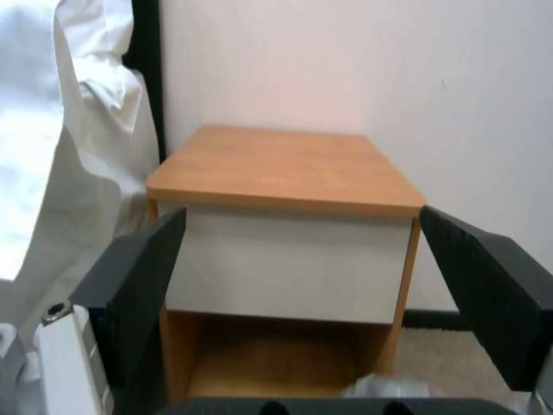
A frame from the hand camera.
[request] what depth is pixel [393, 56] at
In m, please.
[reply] 0.636
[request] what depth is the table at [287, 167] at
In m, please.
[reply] 0.461
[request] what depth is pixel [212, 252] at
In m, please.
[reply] 0.410
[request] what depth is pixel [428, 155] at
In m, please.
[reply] 0.698
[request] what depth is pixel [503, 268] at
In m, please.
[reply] 0.080
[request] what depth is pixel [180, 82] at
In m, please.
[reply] 0.667
